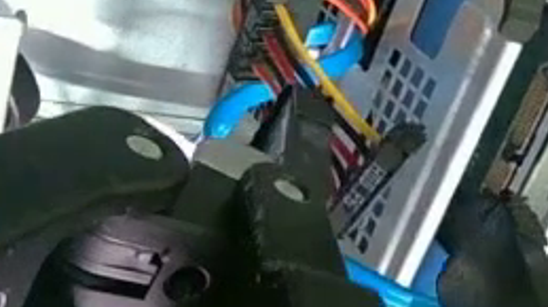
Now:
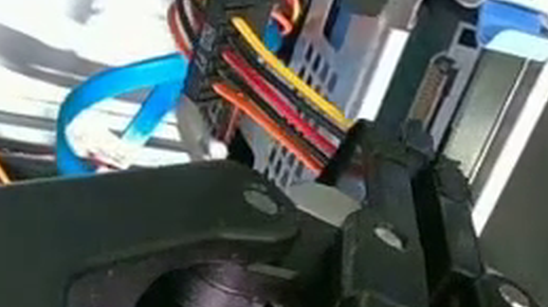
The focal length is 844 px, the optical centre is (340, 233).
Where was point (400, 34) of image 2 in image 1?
[515, 46]
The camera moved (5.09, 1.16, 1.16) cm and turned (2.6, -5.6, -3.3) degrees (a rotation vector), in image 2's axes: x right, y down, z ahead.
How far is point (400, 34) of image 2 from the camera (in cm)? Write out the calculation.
Match in image 1: (515, 46)
Lens distortion: small
Without the rotation = (515, 46) rotated by (-2.6, 5.6, 3.3) degrees = (611, 94)
Disparity in x = 611 - 400 = 211 px
Pixels from centre = 611 - 340 = 271 px
Depth = (focal length × move right - pixels from centre × move ahead) / disparity = (844 × 5.09 - 271 × 1.16) / 211 = (4295.96 - 314.36) / 211 = 3981.6 / 211 = 18.9 cm
